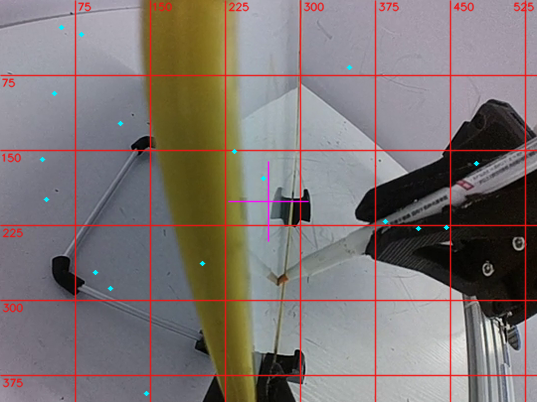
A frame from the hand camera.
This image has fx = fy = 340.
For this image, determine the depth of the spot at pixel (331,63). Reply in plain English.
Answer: The camera is separated from the spot at pixel (331,63) by 63.8 centimetres.
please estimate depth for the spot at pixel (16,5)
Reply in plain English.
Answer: From the lens, the spot at pixel (16,5) is about 31.3 centimetres away.
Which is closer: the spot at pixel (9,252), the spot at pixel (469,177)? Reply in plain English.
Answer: Checking the spot at pixel (9,252) against the spot at pixel (469,177), the one with less depth is the spot at pixel (469,177).
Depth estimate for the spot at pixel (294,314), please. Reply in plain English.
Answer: Looking through the camera, the spot at pixel (294,314) is about 26.3 centimetres away.
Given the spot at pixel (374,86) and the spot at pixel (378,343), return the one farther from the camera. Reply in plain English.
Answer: In terms of distance to the camera, between the spot at pixel (374,86) and the spot at pixel (378,343) the larger belongs to the spot at pixel (374,86).
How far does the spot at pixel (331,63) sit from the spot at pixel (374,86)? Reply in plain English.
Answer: In the real scene, the spot at pixel (374,86) and the spot at pixel (331,63) are separated by 9.8 centimetres, point to point.
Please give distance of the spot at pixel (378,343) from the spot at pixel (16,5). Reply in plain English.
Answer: As the crow flies, the spot at pixel (378,343) to the spot at pixel (16,5) is 59.6 centimetres.
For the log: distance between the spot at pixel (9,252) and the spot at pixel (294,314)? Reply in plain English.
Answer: Between the spot at pixel (9,252) and the spot at pixel (294,314), the distance is 21.6 centimetres.
